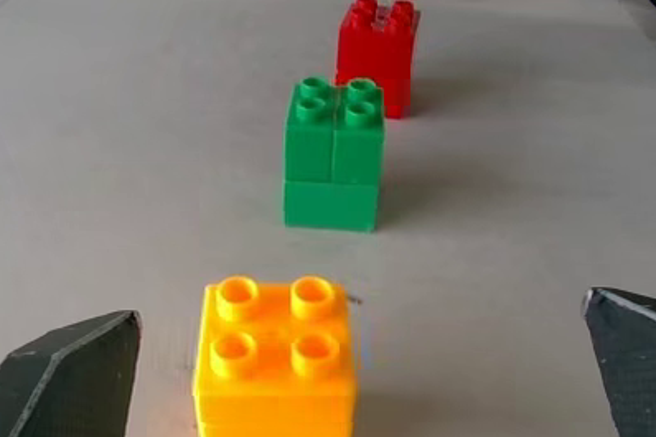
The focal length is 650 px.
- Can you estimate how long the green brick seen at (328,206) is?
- around 3cm
